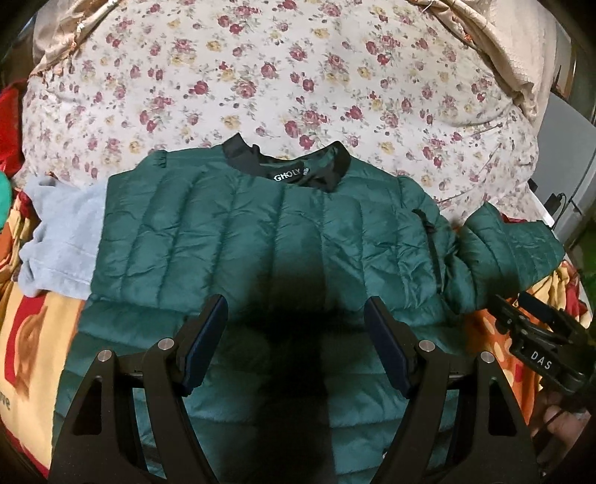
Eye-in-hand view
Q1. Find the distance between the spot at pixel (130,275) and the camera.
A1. I'd estimate 18.2 cm.

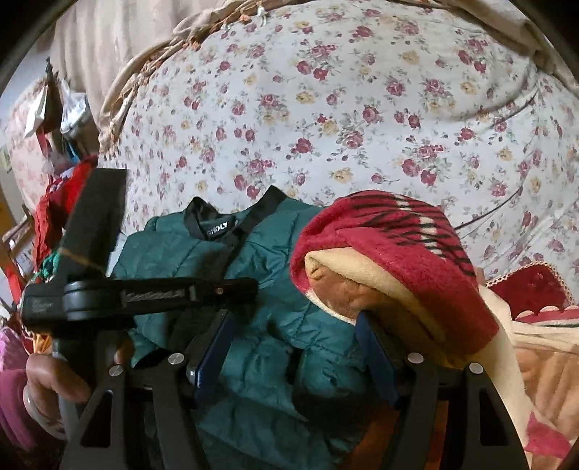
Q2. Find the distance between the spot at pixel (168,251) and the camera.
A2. I'd estimate 28.5 cm.

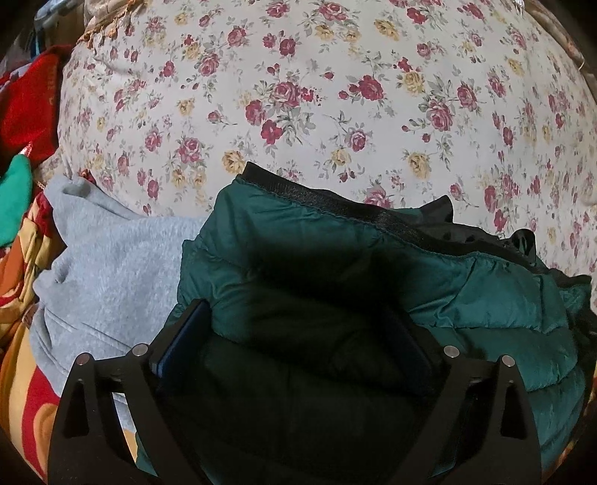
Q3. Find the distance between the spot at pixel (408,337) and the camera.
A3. I'd estimate 8.2 cm.

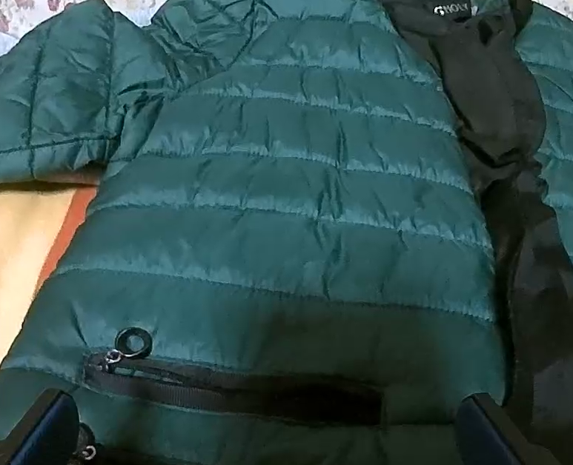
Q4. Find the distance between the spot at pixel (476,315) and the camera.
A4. I'd estimate 18.4 cm.

